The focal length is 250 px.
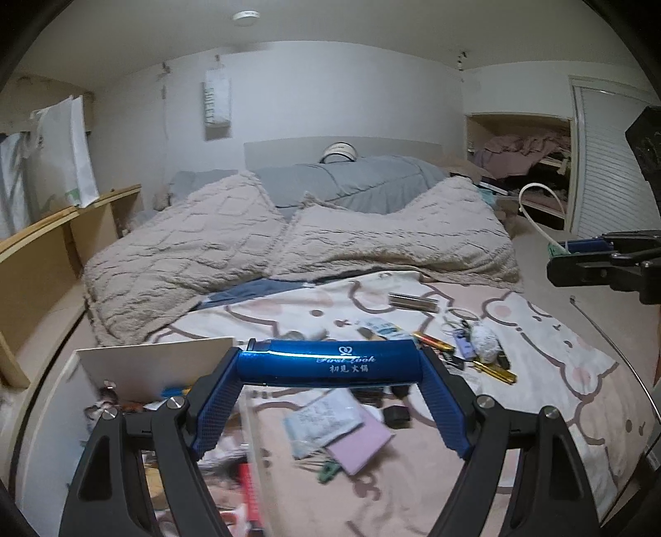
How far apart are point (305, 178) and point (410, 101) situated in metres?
0.88

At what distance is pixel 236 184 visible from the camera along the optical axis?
0.74 m

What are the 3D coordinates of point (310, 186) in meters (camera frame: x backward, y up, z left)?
(-0.890, 0.360, 0.064)

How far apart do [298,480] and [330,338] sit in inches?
9.88

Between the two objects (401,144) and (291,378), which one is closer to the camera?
(291,378)

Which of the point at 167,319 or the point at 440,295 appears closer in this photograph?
the point at 167,319

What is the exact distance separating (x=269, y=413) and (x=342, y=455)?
12.2cm

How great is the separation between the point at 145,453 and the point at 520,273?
0.91 meters

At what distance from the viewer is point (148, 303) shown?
1.422 ft

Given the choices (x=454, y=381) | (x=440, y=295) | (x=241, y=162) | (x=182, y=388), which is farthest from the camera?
(x=241, y=162)

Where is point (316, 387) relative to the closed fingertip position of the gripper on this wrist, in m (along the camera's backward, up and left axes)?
(0.030, -0.009, 0.004)

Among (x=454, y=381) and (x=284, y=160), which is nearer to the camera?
(x=454, y=381)

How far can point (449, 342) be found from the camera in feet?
1.29

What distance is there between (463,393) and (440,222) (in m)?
0.67

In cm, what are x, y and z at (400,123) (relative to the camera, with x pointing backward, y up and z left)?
(-117.5, 89.3, -40.3)

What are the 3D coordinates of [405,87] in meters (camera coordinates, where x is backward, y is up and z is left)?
(-1.069, 1.108, -0.436)

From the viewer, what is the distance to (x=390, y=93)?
1.07 meters

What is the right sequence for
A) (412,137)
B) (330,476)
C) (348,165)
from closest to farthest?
(330,476) < (348,165) < (412,137)

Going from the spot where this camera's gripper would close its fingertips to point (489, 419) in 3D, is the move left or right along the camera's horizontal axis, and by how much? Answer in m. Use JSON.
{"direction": "right", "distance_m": 0.051}

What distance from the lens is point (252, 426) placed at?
209 mm

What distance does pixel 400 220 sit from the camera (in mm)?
731

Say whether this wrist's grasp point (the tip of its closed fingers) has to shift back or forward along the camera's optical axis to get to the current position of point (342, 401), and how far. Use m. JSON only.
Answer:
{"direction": "forward", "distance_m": 0.151}

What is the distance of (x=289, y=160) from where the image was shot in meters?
1.12

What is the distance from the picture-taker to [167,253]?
53.9cm

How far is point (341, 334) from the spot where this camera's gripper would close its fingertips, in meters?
0.31

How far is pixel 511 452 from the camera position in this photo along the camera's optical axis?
194 mm

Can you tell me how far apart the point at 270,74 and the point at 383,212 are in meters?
0.87
